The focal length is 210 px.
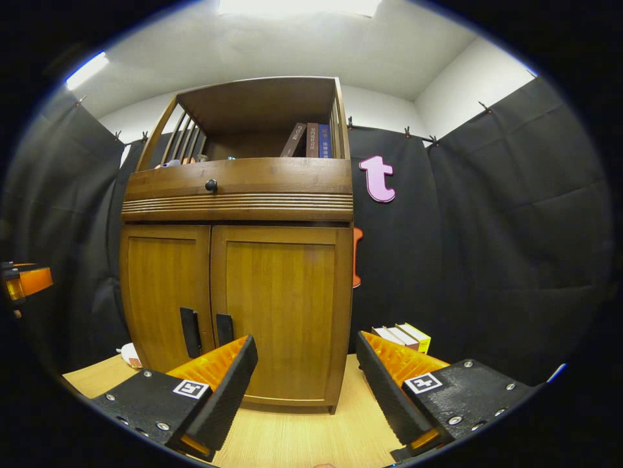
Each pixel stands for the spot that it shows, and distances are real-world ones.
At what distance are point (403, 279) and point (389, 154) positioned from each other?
813 mm

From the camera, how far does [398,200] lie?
103.9cm

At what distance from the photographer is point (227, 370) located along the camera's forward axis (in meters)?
0.09

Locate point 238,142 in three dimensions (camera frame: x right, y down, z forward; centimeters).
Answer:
(-33.0, -47.8, 82.9)

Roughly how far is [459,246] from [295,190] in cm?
96.7

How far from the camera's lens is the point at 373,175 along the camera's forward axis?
1.06m

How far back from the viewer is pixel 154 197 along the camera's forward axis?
38.0cm

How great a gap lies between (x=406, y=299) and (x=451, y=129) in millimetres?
1801

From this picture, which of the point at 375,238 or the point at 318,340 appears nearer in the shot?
the point at 318,340

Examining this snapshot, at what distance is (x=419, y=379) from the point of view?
2.45 inches

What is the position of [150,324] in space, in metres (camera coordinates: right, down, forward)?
(-0.405, 0.258, 0.359)

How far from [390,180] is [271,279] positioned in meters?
0.95

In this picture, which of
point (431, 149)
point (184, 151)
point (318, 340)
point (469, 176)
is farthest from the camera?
point (431, 149)

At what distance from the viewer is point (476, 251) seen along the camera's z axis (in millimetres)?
784

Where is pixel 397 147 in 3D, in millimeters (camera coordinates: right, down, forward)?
(543, -616, 1123)

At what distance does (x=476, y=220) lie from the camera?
804mm

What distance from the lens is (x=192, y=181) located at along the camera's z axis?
0.39 metres

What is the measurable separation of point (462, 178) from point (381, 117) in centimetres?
142.9

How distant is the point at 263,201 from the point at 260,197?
12 millimetres

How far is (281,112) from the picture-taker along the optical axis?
0.70 meters

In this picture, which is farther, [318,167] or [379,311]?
[379,311]

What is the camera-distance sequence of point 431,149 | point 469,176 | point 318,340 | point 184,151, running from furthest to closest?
point 431,149
point 469,176
point 184,151
point 318,340

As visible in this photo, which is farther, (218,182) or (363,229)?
(363,229)
